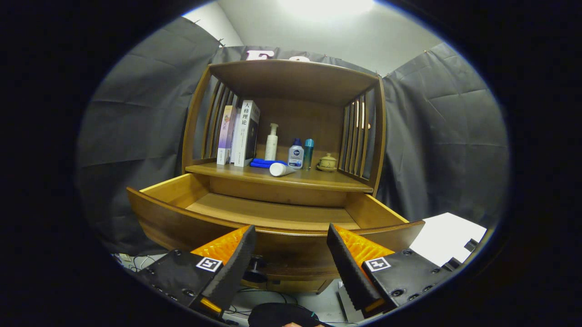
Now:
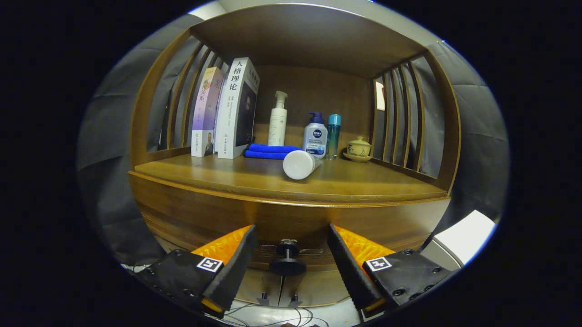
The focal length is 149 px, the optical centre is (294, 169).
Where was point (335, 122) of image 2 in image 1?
[310, 145]
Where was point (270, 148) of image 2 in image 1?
[266, 161]
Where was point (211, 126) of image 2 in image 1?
[229, 145]
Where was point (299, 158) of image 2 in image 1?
[277, 166]
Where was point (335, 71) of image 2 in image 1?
[316, 102]
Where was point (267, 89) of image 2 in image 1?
[265, 117]
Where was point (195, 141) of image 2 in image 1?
[220, 154]
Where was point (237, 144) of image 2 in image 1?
[246, 158]
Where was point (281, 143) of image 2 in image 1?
[273, 158]
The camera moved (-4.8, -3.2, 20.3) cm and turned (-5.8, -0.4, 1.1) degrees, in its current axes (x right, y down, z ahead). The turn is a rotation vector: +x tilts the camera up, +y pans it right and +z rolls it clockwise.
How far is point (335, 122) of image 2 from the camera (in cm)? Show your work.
In image 1: (310, 145)
Lens distortion: too large to triangulate
Depth by eye ≈ 36.5 cm
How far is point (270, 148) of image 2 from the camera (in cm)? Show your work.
In image 1: (266, 161)
Lens distortion: small
With the camera's turn undone = (266, 161) rotated by (5.8, 0.4, -1.1) degrees = (266, 146)
Parallax in x = 266 - 270 = -4 px, too small to triangulate
Depth by eye ≈ 31.6 cm
